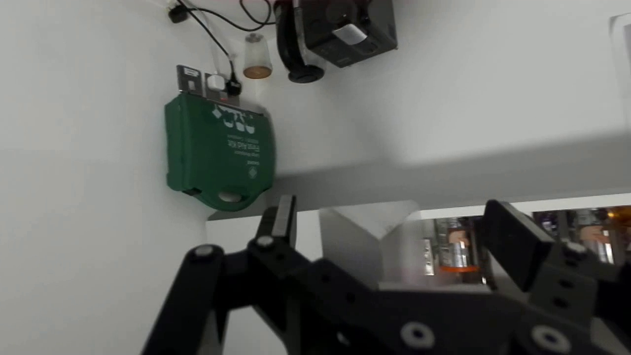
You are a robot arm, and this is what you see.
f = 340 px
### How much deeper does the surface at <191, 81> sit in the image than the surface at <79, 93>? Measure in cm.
Something like 27 centimeters.

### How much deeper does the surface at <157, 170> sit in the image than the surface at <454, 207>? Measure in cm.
Something like 29 centimeters.

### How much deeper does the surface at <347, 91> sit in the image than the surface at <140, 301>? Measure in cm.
Something like 26 centimeters.

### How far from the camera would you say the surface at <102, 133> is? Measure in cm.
Maybe 78 centimeters.

